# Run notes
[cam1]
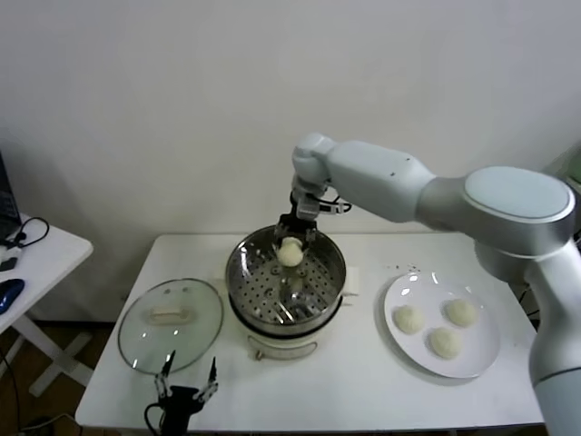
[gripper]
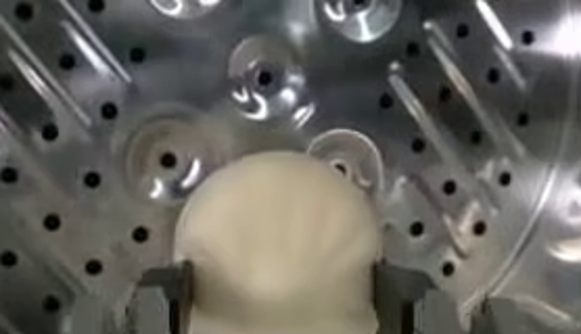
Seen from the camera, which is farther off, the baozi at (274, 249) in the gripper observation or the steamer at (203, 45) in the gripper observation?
the steamer
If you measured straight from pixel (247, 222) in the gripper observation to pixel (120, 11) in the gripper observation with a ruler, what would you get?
10.1 centimetres
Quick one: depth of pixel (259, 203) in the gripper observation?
23.0 centimetres
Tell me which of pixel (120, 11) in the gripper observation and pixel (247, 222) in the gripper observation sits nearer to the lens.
pixel (247, 222) in the gripper observation
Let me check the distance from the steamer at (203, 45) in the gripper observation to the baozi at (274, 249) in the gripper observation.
9.4 centimetres
